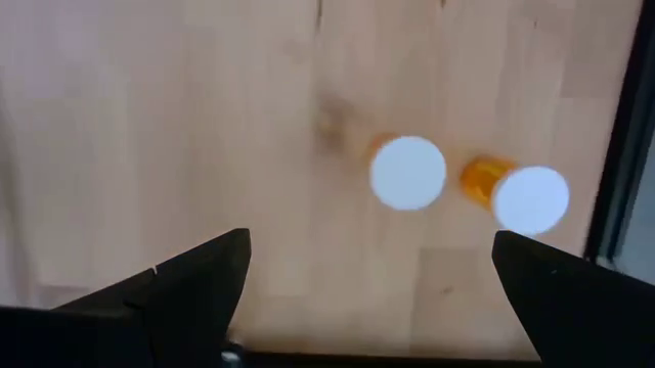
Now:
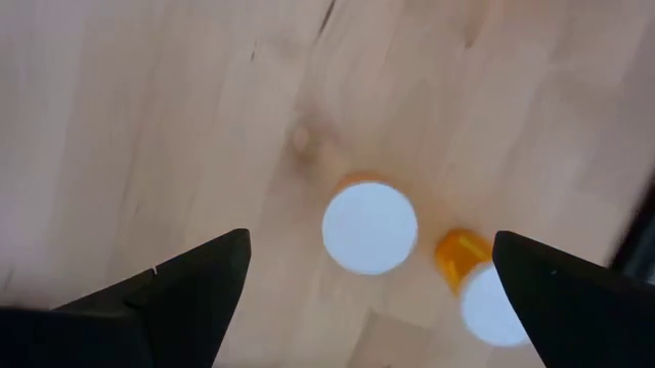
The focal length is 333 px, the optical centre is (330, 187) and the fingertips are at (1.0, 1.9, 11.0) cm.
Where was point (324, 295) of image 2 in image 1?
[379, 245]
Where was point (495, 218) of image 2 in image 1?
[501, 140]
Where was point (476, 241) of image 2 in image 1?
[491, 163]
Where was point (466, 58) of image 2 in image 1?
[444, 18]
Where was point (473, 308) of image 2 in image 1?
[504, 212]
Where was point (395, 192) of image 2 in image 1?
[421, 140]
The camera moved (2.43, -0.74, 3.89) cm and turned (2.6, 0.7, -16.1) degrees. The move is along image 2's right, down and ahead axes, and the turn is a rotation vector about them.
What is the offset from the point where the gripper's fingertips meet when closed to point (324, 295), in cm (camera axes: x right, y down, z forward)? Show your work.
Same point in image 1: (379, 245)
Lens distortion: small
Without the rotation = (379, 245) rotated by (-2.6, -0.7, 16.1) degrees = (355, 271)
Parallax in x = 355 - 324 = 31 px
Pixels from centre = 355 - 330 = 25 px
Depth = (focal length * move right - pixels from centre * move ahead) / parallax = (333 * 2.43 - 25 * 3.89) / 31 = (809.19 - 97.25) / 31 = 711.94 / 31 = 23.0 cm
Right of the camera = (x - centre x) * depth / focal length = (324 - 330) * 23.0 / 333 = -0.4 cm
Down from the camera = (y - centre y) * depth / focal length = (295 - 187) * 23.0 / 333 = 7.5 cm
From the fingertips = (right, down, depth) - fingertips = (-0.4, 7.5, 23.0) - (1.0, 1.9, 11.0) = (-1.4, 5.6, 12.0) cm
Between the fingers? no
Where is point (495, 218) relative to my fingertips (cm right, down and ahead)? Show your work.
Same point in image 1: (501, 140)
Lens distortion: small
Without the rotation = (501, 140) rotated by (-2.6, -0.7, 16.1) degrees = (500, 204)
Parallax in y = 204 - 218 = -14 px
Pixels from centre = 204 - 187 = 17 px
Depth = (focal length * move down - pixels from centre * move ahead) / parallax = (333 * (-0.74) - 17 * 3.89) / (-14) = (-246.42 - 66.13) / (-14) = -312.55 / (-14) = 22.3 cm
Right of the camera ≈ 11.2 cm
Down from the camera ≈ 2.1 cm
From the fingertips = (right, down, depth) - fingertips = (11.2, 2.1, 22.3) - (1.0, 1.9, 11.0) = (10.2, 0.2, 11.3) cm
Between the fingers? no
